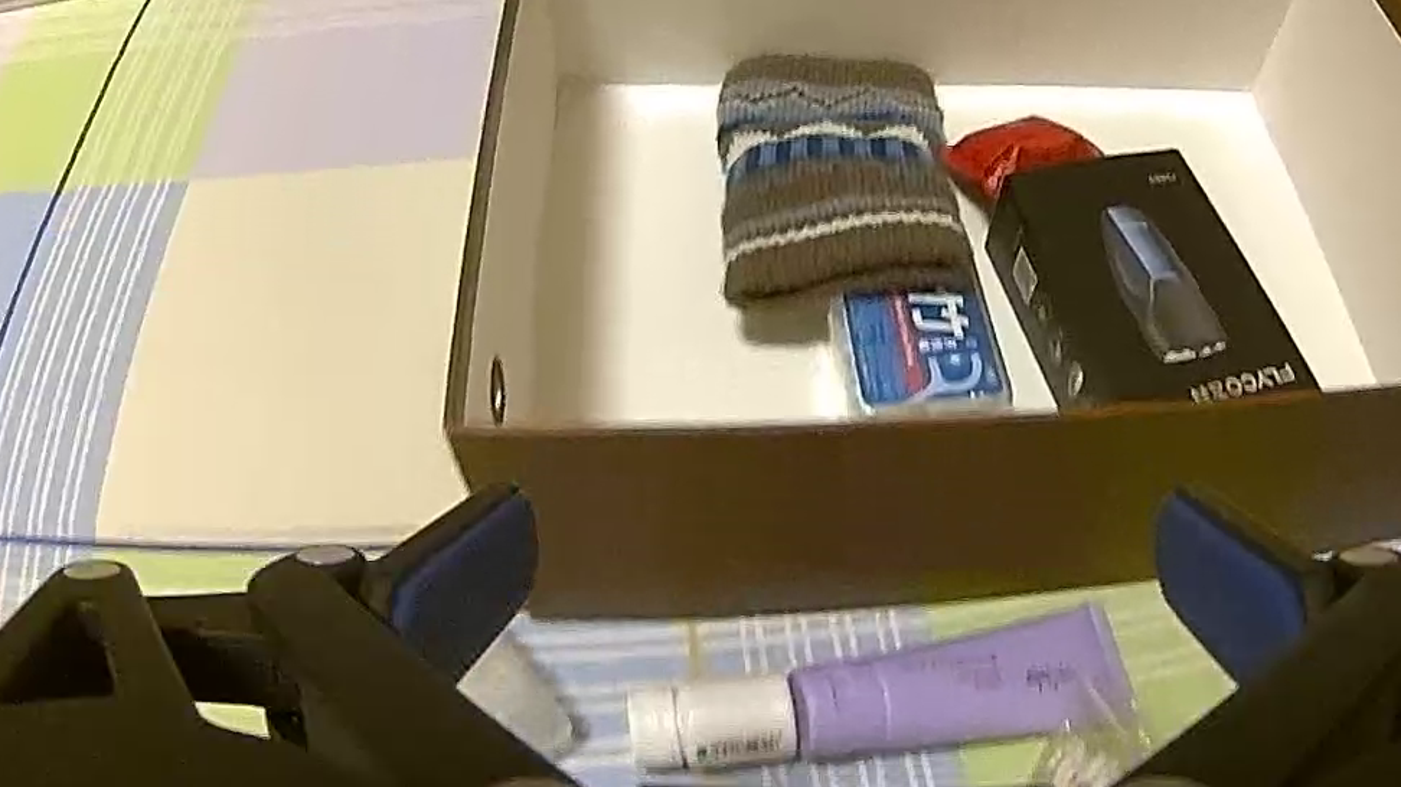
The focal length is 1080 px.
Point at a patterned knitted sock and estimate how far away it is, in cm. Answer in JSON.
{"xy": [841, 198], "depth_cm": 37.8}
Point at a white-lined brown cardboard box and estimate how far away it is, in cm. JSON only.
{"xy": [679, 438], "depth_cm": 23.3}
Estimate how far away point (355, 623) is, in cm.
8.1
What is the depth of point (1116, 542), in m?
0.313
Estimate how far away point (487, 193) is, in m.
0.279
